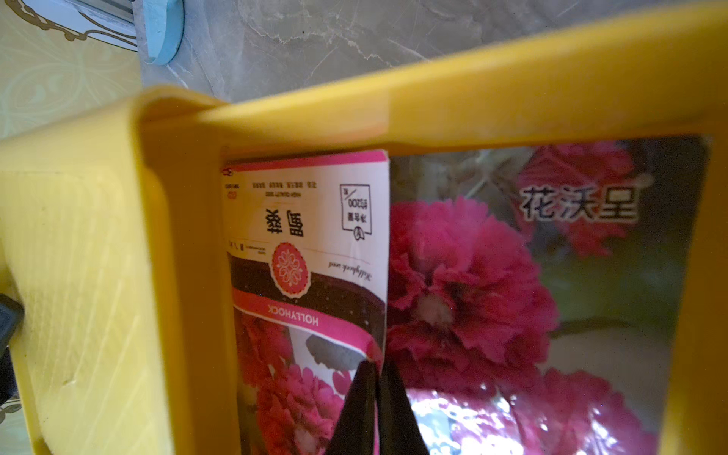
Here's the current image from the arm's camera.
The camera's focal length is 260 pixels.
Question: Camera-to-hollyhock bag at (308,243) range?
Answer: 10.3 cm

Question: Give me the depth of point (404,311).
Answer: 9.9 cm

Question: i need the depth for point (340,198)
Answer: 9.3 cm

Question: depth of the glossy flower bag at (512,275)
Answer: 8.1 cm

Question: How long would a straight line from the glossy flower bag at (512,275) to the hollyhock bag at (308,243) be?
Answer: 7.4 cm

